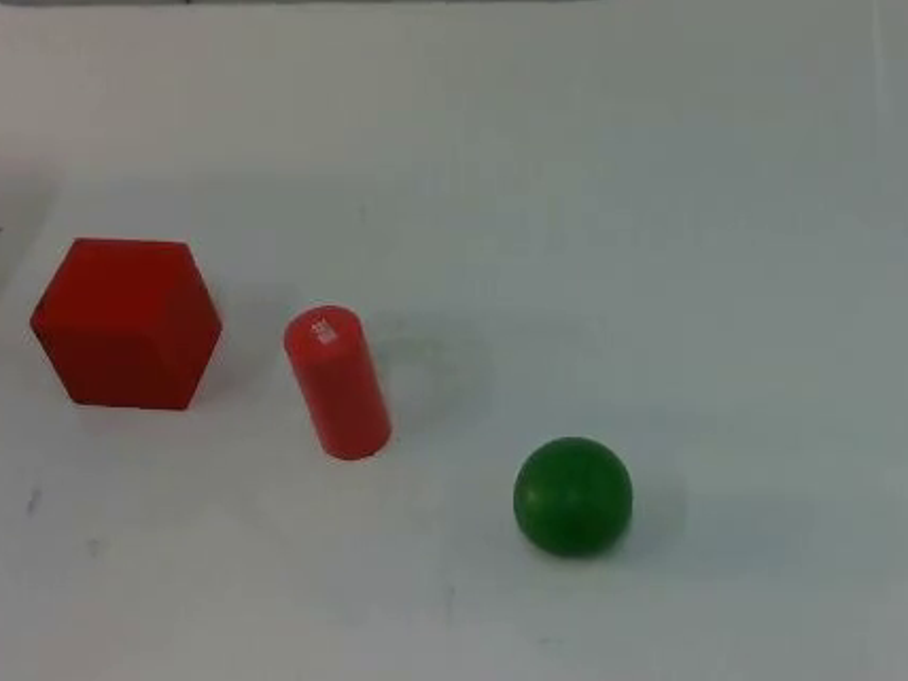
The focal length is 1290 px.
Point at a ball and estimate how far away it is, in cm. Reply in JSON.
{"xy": [575, 495], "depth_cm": 45.4}
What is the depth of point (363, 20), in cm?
72.3
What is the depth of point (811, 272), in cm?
57.2
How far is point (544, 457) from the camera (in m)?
0.462
